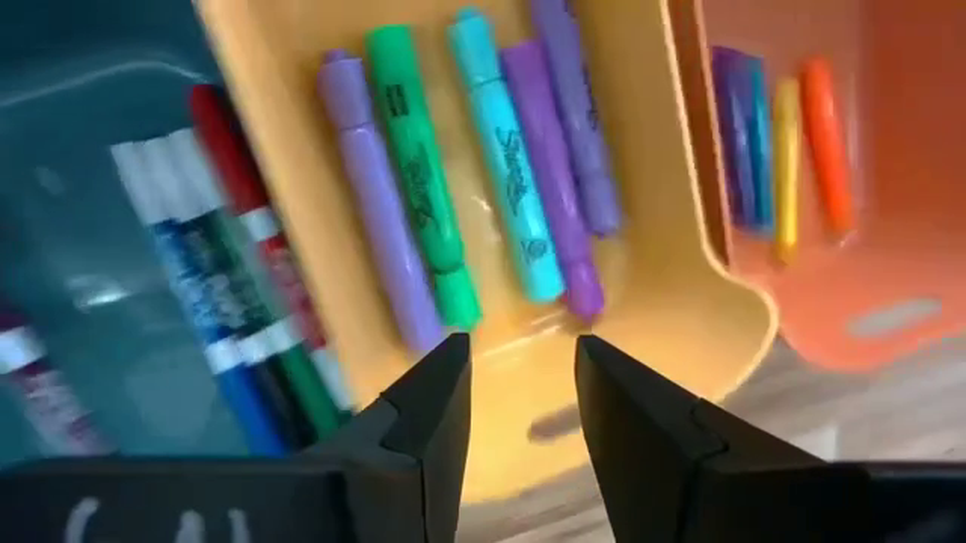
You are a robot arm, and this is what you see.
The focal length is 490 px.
Q: How far in front of the end effector tip, along its axis, is the magenta marker at (343, 91)?
[1] 13.9 cm [2] 9.5 cm
A: 2
Q: Is the white cap at (129, 160) on the gripper's right or left side?
[1] left [2] right
A: 1
Q: wrist camera vertical offset from the gripper's centerline to the white cap at (129, 160)
[1] down: 3.5 cm [2] up: 3.5 cm
A: 2
